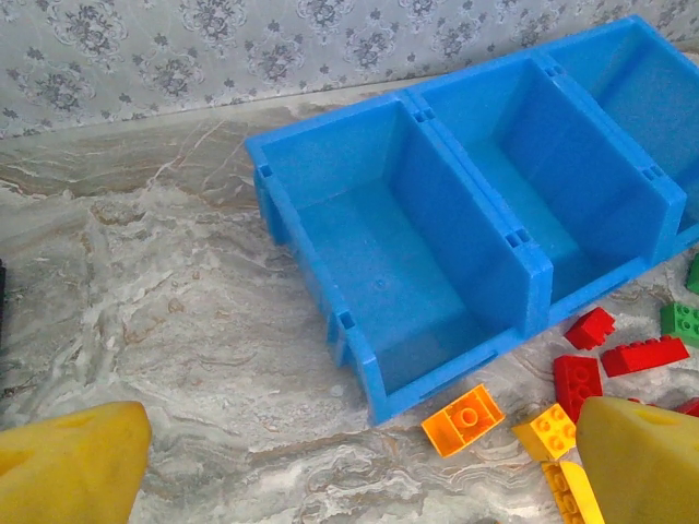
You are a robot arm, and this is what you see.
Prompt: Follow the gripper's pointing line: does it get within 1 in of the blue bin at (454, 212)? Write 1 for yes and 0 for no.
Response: 0

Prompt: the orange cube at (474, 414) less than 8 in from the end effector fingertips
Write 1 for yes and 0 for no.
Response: 0

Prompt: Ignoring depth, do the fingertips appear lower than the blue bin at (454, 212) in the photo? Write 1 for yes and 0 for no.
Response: 1

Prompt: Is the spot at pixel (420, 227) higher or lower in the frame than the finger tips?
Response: higher

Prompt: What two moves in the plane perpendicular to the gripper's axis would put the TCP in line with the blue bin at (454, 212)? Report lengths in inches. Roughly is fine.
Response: right 3; down 2

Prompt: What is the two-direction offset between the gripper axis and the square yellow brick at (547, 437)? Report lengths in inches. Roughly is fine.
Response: right 6; down 8

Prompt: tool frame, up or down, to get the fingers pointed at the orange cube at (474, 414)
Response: down

